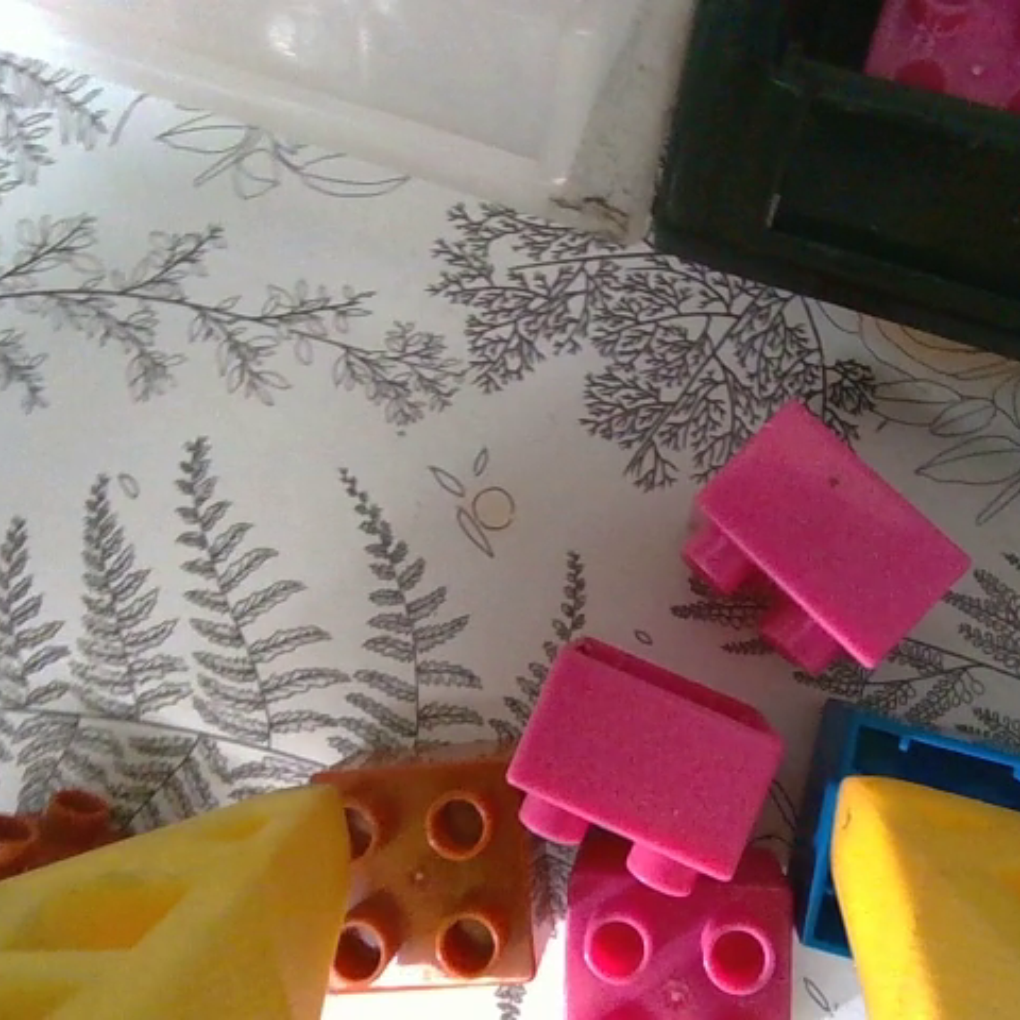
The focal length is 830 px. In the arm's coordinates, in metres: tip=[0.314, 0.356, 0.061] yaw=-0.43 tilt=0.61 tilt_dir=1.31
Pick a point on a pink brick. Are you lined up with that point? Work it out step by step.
Pink brick: at (634, 753)
Where the gripper would land, going straight down: (603, 803)
Error right in the image: about 0.004 m
Error up in the image: about 0.005 m
Image right, in the arm's axes = (cos(yaw), sin(yaw)) = (cos(-0.43), sin(-0.43)) = (0.909, -0.417)
Image up, in the arm's axes = (-sin(yaw), cos(yaw)) = (0.417, 0.909)
Move = error right * image right + error up * image up = 0.004 * (0.909, -0.417) + 0.005 * (0.417, 0.909) = (0.006, 0.003) m
New position = tip + move = (0.314, 0.356) + (0.006, 0.003) = (0.320, 0.359) m
Distance to move = sqrt(0.006^2 + 0.003^2) = 0.007 m
Lined up (within 0.02 m)? 0.007 < 0.02, so yes
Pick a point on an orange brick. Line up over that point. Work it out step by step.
Orange brick: at (440, 848)
Where the gripper would land, going straight down: (603, 803)
Error right in the image: about -0.024 m
Error up in the image: about -0.009 m
Image right, in the arm's axes = (cos(yaw), sin(yaw)) = (cos(-0.43), sin(-0.43)) = (0.909, -0.417)
Image up, in the arm's axes = (-sin(yaw), cos(yaw)) = (0.417, 0.909)
Move = error right * image right + error up * image up = -0.024 * (0.909, -0.417) + (-0.009) * (0.417, 0.909) = (-0.026, 0.002) m
New position = tip + move = (0.314, 0.356) + (-0.026, 0.002) = (0.288, 0.358) m
Distance to move = sqrt((-0.026)^2 + 0.002^2) = 0.026 m
Already lined up (within 0.02 m)? 0.026 >= 0.02, so no
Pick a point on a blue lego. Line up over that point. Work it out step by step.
Blue lego: at (857, 742)
Where the gripper would land, going straight down: (603, 803)
Error right in the image: about 0.034 m
Error up in the image: about 0.006 m
Image right, in the arm's axes = (cos(yaw), sin(yaw)) = (cos(-0.43), sin(-0.43)) = (0.909, -0.417)
Image up, in the arm's axes = (-sin(yaw), cos(yaw)) = (0.417, 0.909)
Move = error right * image right + error up * image up = 0.034 * (0.909, -0.417) + 0.006 * (0.417, 0.909) = (0.033, -0.009) m
New position = tip + move = (0.314, 0.356) + (0.033, -0.009) = (0.347, 0.347) m
Distance to move = sqrt(0.033^2 + (-0.009)^2) = 0.034 m
Already lined up (within 0.02 m)? 0.034 >= 0.02, so no
